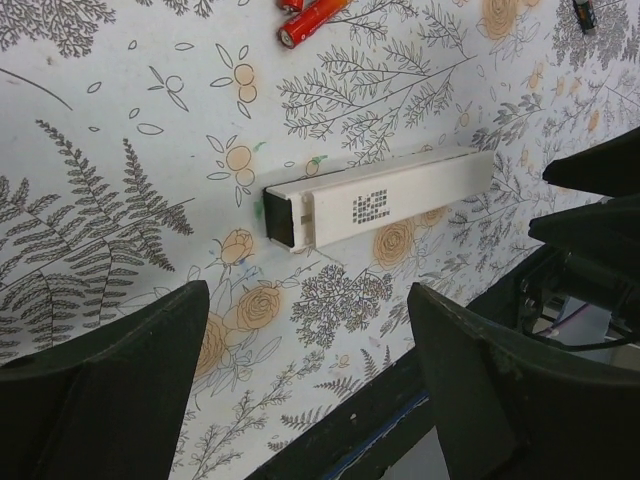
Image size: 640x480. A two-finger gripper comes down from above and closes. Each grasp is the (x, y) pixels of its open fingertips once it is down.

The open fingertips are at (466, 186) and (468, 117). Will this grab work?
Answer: No

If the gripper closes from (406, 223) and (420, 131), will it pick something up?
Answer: Yes

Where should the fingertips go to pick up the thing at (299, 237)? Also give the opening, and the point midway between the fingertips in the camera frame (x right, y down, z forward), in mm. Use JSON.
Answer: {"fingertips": [[359, 241], [427, 128]], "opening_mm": 82, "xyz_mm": [50, -36, 240]}

